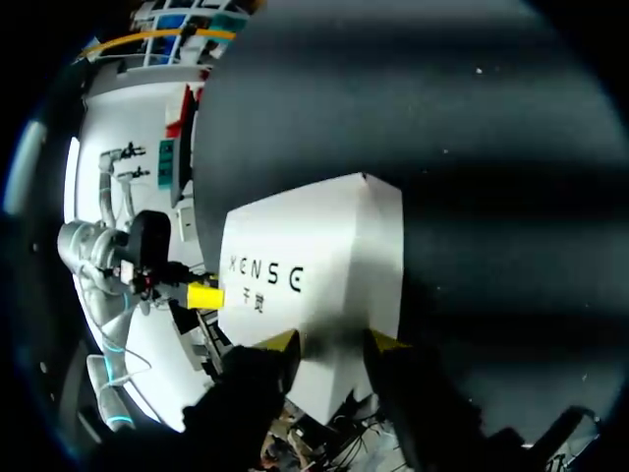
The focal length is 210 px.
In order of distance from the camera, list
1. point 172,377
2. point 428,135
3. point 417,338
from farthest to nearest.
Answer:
point 172,377
point 417,338
point 428,135

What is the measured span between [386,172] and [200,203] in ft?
1.91

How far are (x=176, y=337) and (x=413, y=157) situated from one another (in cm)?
372.3

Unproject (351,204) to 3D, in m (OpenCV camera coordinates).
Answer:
(0.012, -0.025, 0.104)

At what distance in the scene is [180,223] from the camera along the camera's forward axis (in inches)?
85.16

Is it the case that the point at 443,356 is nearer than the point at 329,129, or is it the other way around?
the point at 443,356

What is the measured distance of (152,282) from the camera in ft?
0.60

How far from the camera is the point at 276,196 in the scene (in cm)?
15.2

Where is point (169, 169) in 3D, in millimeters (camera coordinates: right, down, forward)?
(-1495, -780, 1384)

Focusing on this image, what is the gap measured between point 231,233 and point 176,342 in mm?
3574

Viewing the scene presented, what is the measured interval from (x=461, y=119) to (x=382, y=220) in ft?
0.27

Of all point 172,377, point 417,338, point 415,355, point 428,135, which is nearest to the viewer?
point 415,355

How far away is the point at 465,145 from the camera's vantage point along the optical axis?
8.6cm

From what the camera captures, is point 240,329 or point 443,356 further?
point 240,329

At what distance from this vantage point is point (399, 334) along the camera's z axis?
0.14 meters

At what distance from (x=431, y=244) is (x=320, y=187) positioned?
0.08 m

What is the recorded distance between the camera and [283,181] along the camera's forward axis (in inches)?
8.06

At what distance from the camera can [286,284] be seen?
132 mm

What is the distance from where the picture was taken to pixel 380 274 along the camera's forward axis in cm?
11.6

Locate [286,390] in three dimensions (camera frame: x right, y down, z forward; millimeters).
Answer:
(-20, 64, 78)

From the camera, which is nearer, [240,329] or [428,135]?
[428,135]

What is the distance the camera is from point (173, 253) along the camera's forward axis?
2.30 metres

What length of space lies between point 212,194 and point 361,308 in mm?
436
